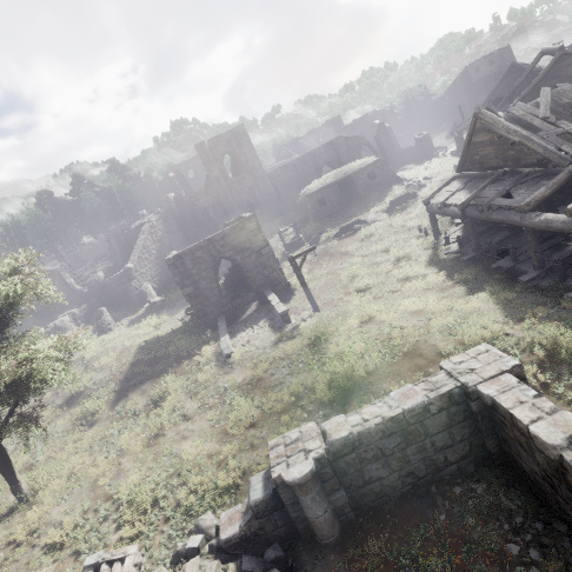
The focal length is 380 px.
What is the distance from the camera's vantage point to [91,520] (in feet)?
38.8

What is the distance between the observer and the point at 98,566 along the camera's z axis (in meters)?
9.60

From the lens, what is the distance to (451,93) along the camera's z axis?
244 ft

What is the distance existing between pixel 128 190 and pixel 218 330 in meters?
35.8

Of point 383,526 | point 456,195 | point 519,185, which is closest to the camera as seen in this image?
point 383,526

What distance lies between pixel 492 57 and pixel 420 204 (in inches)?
2185

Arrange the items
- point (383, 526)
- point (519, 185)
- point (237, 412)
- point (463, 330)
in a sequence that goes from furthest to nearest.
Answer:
point (519, 185) → point (237, 412) → point (463, 330) → point (383, 526)

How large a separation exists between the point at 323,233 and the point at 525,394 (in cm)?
2639

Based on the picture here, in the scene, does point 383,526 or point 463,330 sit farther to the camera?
point 463,330

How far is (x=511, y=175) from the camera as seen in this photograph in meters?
17.5

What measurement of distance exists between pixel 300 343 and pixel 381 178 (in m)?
25.4

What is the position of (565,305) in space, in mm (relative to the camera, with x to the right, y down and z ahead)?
(9131, 601, 12616)

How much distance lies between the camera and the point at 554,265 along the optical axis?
13876 millimetres

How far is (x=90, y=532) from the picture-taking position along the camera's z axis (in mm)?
11498

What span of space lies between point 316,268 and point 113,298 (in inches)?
826

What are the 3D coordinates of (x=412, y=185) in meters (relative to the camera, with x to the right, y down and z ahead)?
(11.16, -8.98, 33.16)

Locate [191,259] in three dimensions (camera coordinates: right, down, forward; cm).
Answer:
(-567, -161, 2219)

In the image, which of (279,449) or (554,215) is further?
(554,215)

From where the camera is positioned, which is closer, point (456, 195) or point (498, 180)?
point (498, 180)

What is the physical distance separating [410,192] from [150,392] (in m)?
26.6

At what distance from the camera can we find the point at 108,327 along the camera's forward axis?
3026cm

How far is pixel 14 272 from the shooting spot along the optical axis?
14335 millimetres

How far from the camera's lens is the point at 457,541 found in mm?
7913
